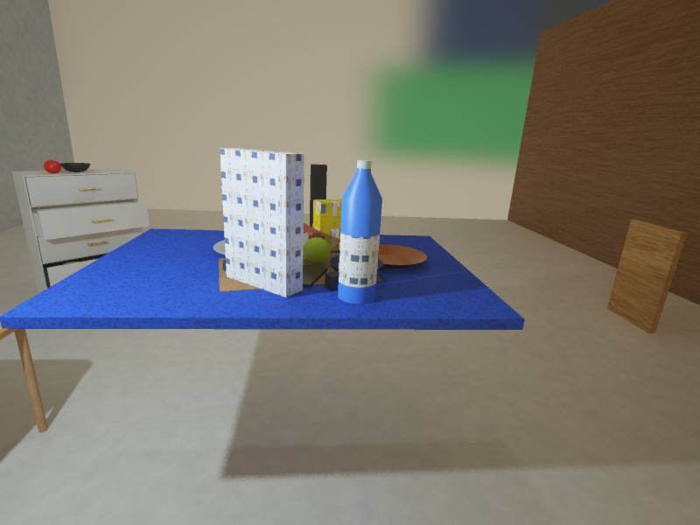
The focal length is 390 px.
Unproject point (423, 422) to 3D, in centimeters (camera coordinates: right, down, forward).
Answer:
(29.6, 64.8, 158.6)

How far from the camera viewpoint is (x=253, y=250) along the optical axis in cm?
91.6

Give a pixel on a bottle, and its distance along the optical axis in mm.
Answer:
[360,237], 833 mm

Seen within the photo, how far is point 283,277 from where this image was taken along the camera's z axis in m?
0.878

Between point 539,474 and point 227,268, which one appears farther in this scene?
point 539,474

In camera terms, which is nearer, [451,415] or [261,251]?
[261,251]

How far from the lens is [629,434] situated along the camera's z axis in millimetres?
1577

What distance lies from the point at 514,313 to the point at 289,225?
0.535 metres

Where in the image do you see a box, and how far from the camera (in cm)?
(263, 218), 87.1 cm

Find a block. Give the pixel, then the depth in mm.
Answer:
(332, 281), 934 mm

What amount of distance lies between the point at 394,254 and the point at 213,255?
55.7cm

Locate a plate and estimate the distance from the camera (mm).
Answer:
[399,256], 1234 mm

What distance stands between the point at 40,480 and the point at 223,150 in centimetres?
122.7

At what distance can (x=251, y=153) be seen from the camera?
2.778ft

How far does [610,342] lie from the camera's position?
2.318m

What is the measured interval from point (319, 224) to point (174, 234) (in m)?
0.545

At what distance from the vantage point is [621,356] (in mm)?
2168

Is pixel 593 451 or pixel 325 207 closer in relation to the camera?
pixel 325 207

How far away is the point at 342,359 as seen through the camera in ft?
6.573

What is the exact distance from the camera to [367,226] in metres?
0.828

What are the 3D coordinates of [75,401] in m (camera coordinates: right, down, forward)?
(-1.126, 0.569, 1.604)
